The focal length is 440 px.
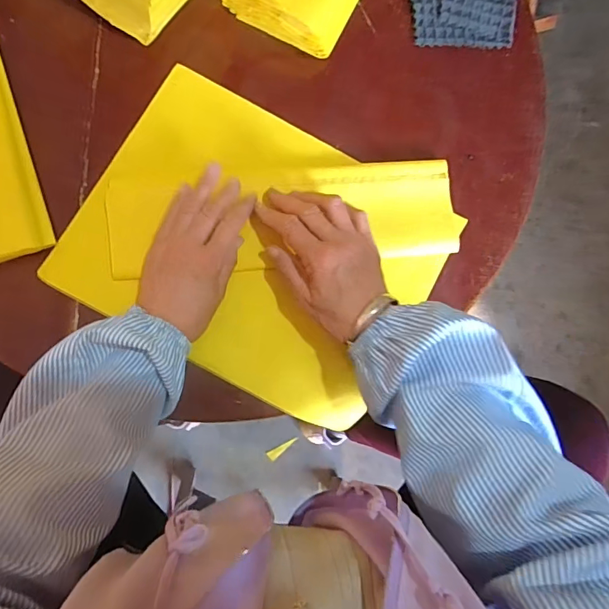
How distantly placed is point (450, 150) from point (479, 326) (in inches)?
9.50

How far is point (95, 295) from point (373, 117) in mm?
351

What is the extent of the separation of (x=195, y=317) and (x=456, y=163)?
33.7cm

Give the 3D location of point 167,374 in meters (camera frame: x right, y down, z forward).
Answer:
(-0.115, 0.058, 0.358)

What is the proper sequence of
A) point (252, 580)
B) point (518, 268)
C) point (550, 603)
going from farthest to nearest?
point (518, 268), point (550, 603), point (252, 580)

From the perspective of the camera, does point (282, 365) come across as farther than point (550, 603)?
Yes

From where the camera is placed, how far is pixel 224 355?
0.443 meters

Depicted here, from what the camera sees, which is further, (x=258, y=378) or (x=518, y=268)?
(x=518, y=268)

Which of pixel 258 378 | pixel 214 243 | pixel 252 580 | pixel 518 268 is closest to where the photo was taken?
pixel 252 580

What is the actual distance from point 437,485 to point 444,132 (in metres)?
0.368

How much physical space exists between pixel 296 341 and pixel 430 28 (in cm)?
39.4

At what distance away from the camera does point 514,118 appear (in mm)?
522

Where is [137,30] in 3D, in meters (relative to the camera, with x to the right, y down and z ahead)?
(-0.176, -0.289, 0.436)

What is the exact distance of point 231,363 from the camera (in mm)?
445

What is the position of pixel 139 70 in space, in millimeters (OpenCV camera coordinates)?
(-181, -256, 454)

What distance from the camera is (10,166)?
40.2cm

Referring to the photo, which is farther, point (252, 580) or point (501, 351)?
point (501, 351)

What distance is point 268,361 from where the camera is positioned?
0.451m

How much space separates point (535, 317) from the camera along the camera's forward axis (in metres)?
1.080

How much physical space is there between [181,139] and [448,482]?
0.392 m

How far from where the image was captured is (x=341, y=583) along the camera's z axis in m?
0.270

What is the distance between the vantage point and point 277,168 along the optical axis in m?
0.452

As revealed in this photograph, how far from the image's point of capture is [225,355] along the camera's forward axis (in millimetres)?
444
